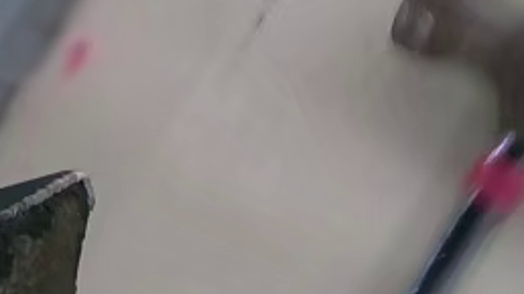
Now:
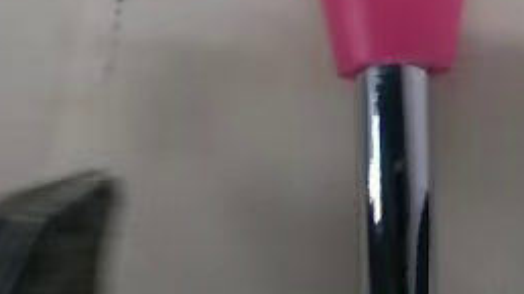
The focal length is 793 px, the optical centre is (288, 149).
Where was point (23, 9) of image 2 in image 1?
[196, 15]
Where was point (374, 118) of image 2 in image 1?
moved
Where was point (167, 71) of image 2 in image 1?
[267, 81]
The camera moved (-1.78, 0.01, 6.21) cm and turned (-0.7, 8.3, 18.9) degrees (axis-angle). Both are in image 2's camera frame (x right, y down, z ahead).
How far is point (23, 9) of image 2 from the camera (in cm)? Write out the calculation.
In image 1: (196, 15)
Lens distortion: small
Corrected for the turn = (196, 15) rotated by (0.7, -8.3, -18.9) degrees = (37, 58)
Disparity in y = 58 - 9 = 49 px
Pixels from centre = 58 - 149 = -91 px
Depth = (focal length * move down - pixels from centre * move ahead) / disparity = (793 * 0.01 - (-91) * 6.21) / 49 = (7.93 - (-565.11)) / 49 = 573.04 / 49 = 11.7 cm
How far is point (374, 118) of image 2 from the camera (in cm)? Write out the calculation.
In image 1: it moved, so can't triangulate
Depth by eye: about 10.0 cm
